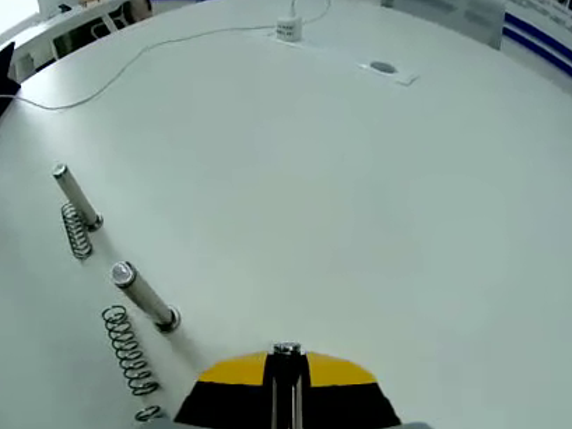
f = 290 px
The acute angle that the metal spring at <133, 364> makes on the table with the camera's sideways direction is 55 deg.
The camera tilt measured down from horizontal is 52 deg.
